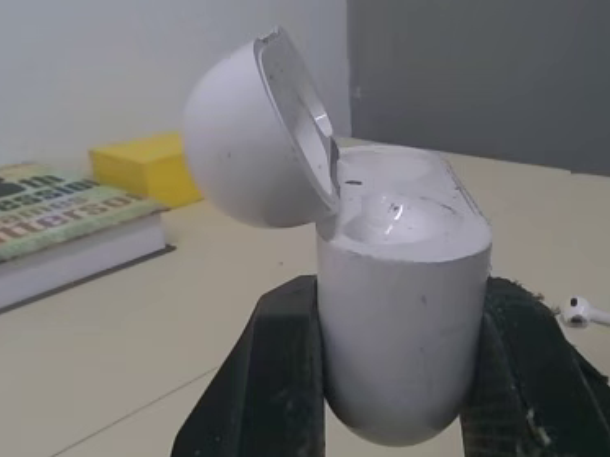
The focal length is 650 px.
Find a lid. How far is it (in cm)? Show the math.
Location: (252, 138)
Edges: (222, 59), (294, 225)
Span in pixels = √((294 - 222)² + (225 - 59)²) = 181 px
Real span ≈ 2.0 cm
Distance = focal length · real span / span in pixels = 650 · 2.0 / 181 = 7.2 cm
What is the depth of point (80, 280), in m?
0.45
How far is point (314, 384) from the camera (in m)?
0.07
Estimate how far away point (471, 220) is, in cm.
7.6
